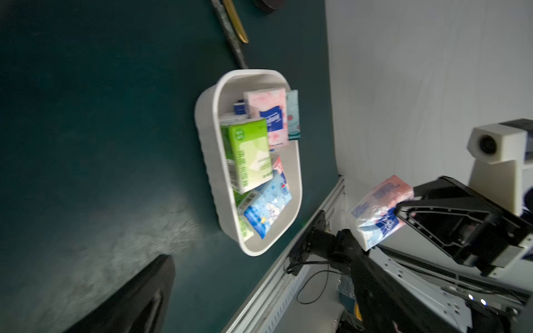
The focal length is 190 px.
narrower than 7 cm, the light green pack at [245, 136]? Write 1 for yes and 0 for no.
1

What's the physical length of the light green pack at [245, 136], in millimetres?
It's 72 mm long.

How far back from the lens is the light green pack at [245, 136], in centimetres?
About 20.5 cm.

